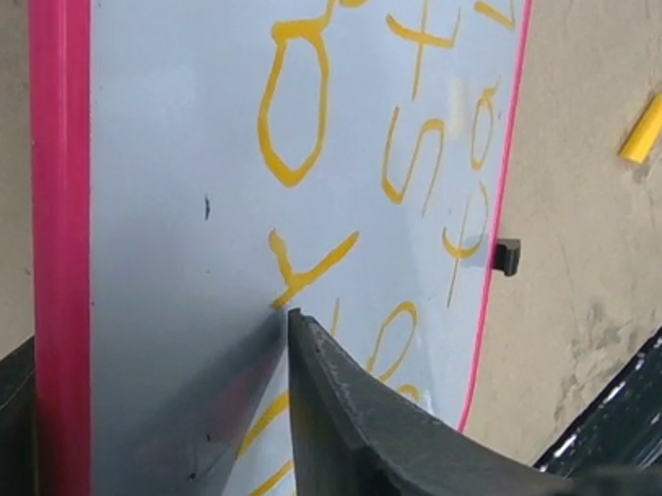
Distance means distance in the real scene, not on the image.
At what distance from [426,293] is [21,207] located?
0.154 m

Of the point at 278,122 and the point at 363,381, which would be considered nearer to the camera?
the point at 363,381

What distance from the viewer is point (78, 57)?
0.267 feet

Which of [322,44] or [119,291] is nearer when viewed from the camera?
[119,291]

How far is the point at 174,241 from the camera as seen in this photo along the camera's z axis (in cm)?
10.8

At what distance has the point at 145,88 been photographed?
94 mm

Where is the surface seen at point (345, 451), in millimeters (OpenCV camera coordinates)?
(1, 23, 83)

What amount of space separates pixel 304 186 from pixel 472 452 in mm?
76

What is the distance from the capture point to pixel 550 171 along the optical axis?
0.388 m

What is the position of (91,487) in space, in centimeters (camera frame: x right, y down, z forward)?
(-3.5, 3.5, 10.0)

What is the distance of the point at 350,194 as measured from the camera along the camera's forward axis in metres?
0.170

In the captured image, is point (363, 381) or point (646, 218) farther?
point (646, 218)

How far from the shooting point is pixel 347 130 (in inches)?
6.36

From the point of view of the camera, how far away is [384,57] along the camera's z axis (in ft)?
0.571

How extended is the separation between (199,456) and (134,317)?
0.038 m

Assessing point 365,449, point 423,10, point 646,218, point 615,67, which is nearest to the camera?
point 365,449

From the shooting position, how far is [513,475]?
7.1cm

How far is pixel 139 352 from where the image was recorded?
0.105 m

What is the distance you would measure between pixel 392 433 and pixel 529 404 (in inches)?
14.36

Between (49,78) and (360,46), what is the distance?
9.2cm

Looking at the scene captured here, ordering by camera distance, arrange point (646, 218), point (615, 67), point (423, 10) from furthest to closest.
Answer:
point (646, 218)
point (615, 67)
point (423, 10)

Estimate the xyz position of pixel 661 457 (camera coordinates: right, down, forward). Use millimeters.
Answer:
(212, 136, 496)

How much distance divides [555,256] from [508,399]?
0.086 metres
